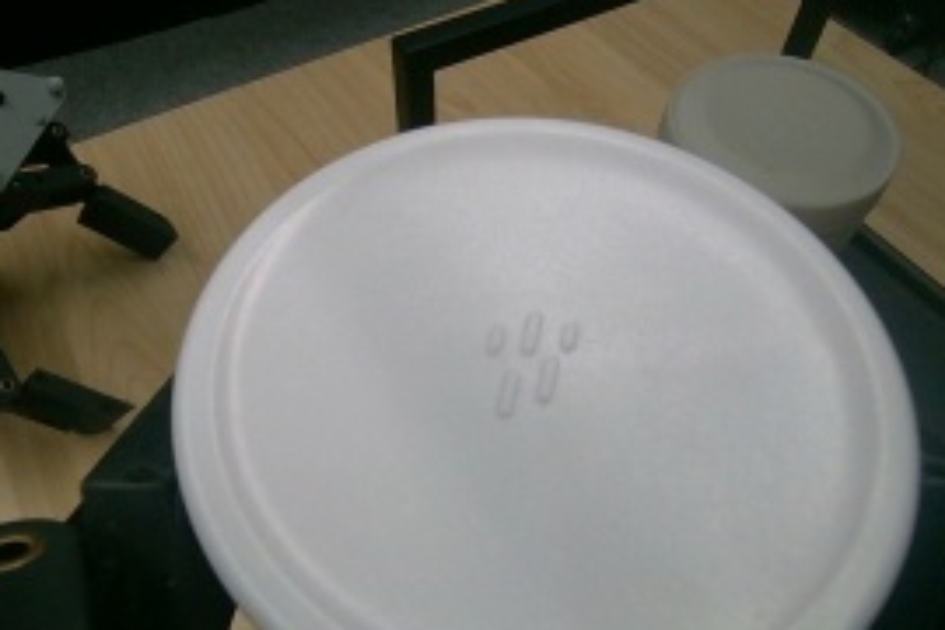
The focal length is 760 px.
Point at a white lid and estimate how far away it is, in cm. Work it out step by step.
Position in the image: (771, 113)
Edges: (698, 71), (882, 185)
Size in pixels = √((882 - 698)² + (185 - 71)²) = 216 px
Actual size ≈ 5.3 cm
Distance from the camera = focal length · actual size / size in pixels = 760 · 5.3 / 216 = 18.6 cm
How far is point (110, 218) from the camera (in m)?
0.345
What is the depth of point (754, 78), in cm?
19.6
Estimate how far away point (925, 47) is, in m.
1.471
